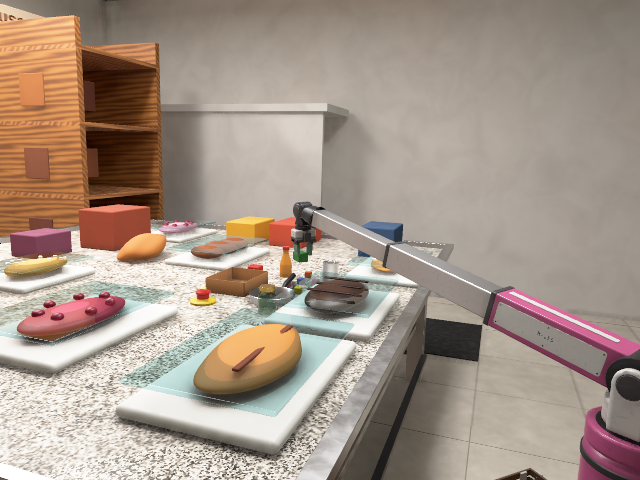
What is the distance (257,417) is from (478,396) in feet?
7.650

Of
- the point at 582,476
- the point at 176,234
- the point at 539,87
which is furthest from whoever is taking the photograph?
the point at 539,87

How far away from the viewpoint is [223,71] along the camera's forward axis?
550.7 centimetres

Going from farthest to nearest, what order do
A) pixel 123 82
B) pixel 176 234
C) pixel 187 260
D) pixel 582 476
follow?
pixel 123 82, pixel 176 234, pixel 187 260, pixel 582 476

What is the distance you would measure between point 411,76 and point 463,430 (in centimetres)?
341.1

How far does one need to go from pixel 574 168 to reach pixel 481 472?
3.195m

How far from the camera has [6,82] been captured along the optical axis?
351.4 cm

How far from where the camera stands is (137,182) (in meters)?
4.263

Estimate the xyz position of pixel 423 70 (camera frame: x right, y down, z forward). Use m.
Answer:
(0.994, -1.628, 4.801)

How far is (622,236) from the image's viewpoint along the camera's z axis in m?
4.450

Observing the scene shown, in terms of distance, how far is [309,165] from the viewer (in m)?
4.597

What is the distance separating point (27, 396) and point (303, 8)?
15.841ft

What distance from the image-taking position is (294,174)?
4.660m

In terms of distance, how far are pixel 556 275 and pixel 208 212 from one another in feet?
11.194

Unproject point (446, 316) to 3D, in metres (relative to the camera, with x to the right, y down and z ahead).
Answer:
(1.137, 0.688, 4.492)

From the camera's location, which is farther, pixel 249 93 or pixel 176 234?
pixel 249 93

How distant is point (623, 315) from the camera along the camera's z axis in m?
4.544

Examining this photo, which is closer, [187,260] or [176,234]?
[187,260]

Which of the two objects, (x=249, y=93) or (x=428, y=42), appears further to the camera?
(x=249, y=93)

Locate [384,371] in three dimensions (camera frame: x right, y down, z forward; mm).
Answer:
(162, 331, 1257)

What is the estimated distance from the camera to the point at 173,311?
1.702 metres

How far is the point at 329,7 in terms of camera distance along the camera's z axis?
16.438 feet

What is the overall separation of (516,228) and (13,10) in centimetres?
461.3
